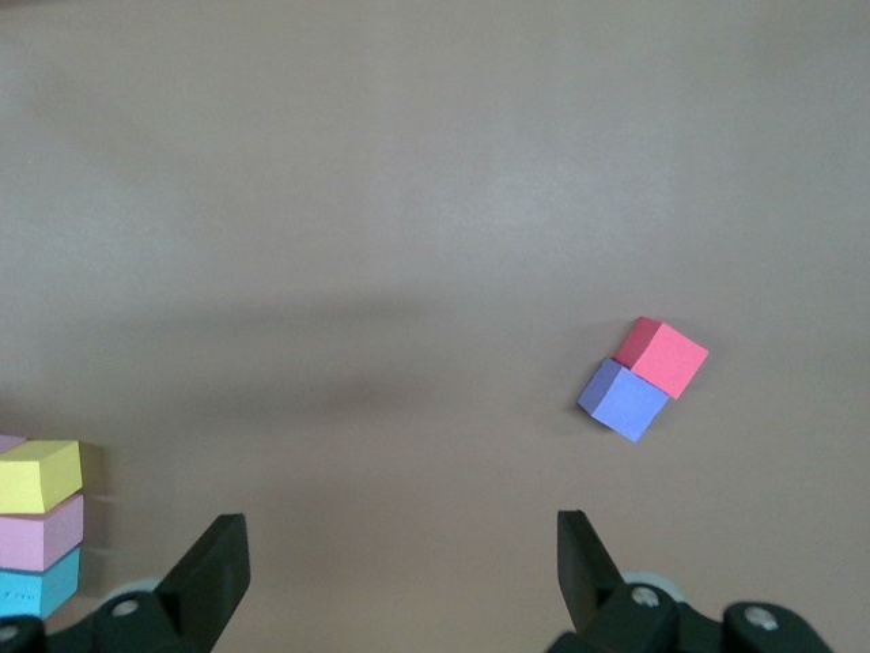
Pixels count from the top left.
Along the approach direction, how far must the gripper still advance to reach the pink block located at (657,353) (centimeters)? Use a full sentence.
Along where the gripper points, the separation between its tips and the pink block located at (657,353) is 37.6 centimetres.
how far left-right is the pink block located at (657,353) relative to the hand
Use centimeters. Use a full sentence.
In the left-right direction, the pink block located at (657,353) is displaced from the claw by 24.0 centimetres to the right.
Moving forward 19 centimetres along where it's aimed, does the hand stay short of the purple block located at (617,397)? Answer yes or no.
yes
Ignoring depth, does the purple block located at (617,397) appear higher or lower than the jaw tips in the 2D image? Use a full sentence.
The purple block located at (617,397) is higher in the 2D image.
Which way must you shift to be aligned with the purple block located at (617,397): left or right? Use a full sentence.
Relative to my fingers, the purple block located at (617,397) is on my right.
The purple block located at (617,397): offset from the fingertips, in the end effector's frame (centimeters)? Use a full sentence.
Measured from the fingertips in gripper coordinates, the purple block located at (617,397) lies 20.0 centimetres to the right, 5.6 centimetres down and 37.4 centimetres forward.
